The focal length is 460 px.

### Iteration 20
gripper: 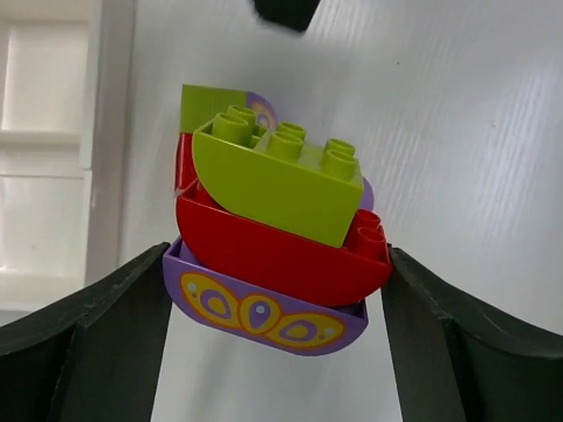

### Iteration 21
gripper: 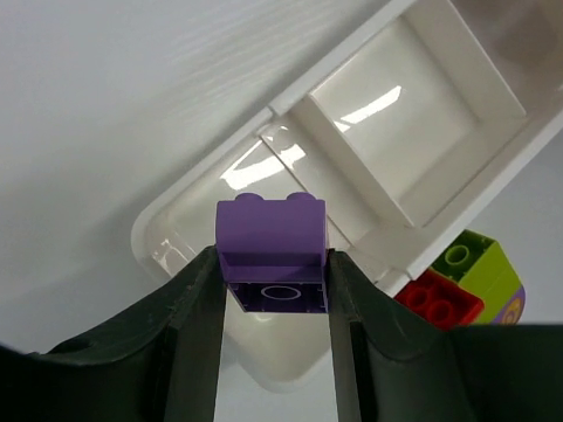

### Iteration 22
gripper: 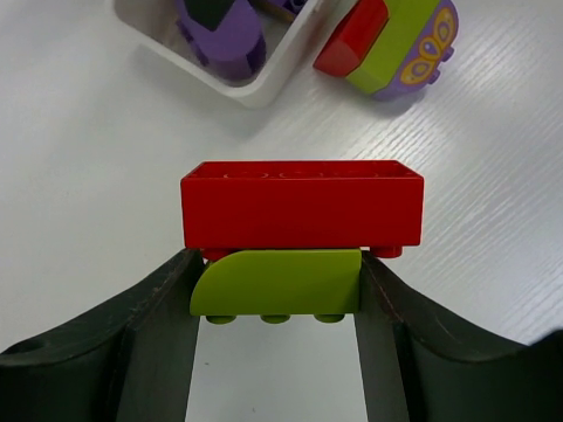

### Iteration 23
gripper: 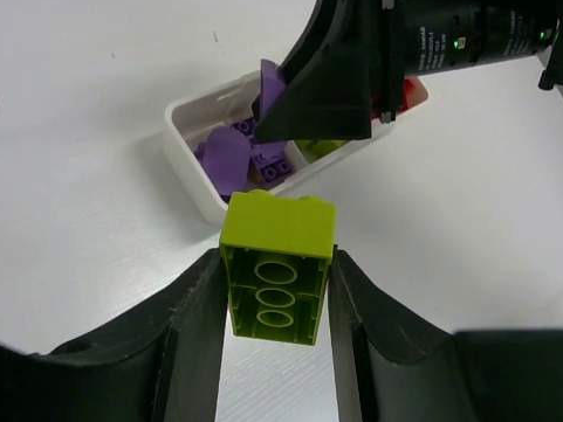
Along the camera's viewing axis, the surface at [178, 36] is 440 mm out.
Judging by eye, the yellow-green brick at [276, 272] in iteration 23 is 142 mm from the camera.
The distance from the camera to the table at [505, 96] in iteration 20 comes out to 304 mm.
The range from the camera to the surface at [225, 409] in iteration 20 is 302 mm.
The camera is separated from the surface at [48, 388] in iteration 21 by 47 mm.
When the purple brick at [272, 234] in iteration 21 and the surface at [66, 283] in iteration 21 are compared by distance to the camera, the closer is the purple brick at [272, 234] in iteration 21.
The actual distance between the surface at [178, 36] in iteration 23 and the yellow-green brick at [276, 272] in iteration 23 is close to 365 mm.
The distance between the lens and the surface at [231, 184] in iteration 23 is 375 mm.
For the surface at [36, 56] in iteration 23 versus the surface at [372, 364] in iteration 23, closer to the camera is the surface at [372, 364] in iteration 23.
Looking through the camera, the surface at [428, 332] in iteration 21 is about 78 mm away.
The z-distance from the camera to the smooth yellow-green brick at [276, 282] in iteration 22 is 123 mm.
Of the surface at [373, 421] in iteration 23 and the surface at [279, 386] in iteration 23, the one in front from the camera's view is the surface at [373, 421] in iteration 23.
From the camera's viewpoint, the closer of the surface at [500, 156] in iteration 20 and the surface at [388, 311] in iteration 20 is the surface at [388, 311] in iteration 20.
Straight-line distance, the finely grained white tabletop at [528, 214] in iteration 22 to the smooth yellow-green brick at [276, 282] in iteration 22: 213 mm.
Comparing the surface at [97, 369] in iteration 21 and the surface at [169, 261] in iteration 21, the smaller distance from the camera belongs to the surface at [97, 369] in iteration 21.
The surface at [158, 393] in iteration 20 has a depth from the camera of 304 mm.
